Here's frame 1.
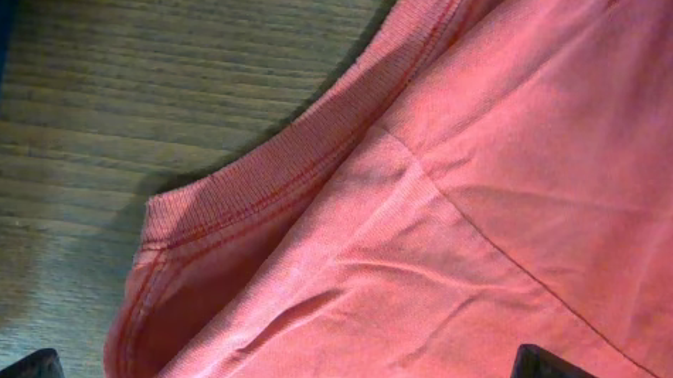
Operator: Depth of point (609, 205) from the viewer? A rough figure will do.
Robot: about 0.18 m
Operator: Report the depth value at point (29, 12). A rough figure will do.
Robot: about 0.13 m
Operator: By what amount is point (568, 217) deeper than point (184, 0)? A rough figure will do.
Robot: about 0.04 m
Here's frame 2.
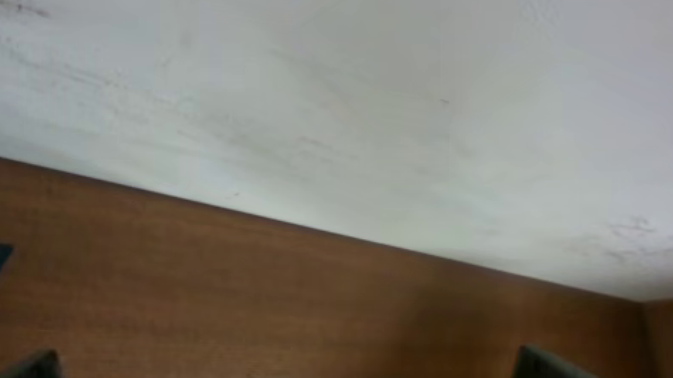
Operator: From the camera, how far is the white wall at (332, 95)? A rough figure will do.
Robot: about 0.25 m
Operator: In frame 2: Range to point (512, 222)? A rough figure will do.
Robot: about 0.46 m
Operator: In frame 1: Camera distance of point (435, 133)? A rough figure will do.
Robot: about 0.16 m
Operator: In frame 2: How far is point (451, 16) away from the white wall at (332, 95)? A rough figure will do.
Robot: about 0.08 m
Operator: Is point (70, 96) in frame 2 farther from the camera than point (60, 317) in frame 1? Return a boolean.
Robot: true
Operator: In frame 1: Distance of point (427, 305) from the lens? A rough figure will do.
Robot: about 0.17 m
